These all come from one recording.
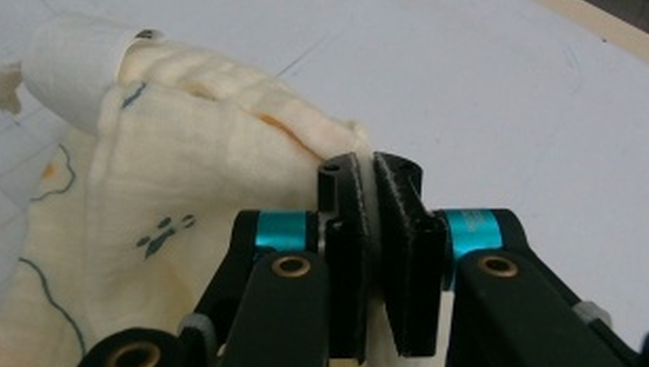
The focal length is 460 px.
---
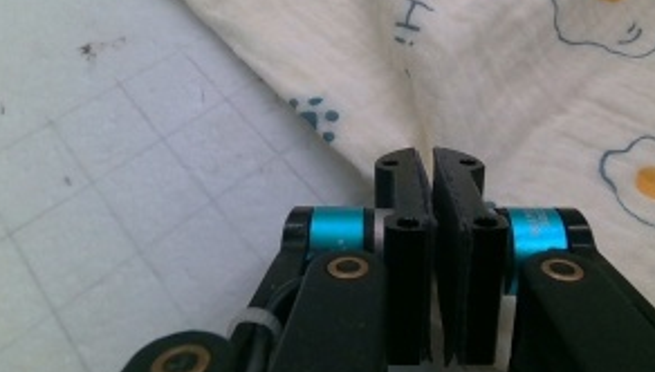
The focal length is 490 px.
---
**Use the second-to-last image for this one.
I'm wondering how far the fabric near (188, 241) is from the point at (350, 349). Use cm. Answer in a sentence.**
The distance is about 8.2 centimeters.

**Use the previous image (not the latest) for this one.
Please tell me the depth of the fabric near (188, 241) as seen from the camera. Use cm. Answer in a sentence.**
It's 14.8 centimeters away.

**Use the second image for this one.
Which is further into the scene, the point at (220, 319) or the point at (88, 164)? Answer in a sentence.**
The point at (88, 164) is farther.

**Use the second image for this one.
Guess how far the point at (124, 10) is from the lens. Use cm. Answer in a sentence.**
Its depth is about 15.6 centimeters.

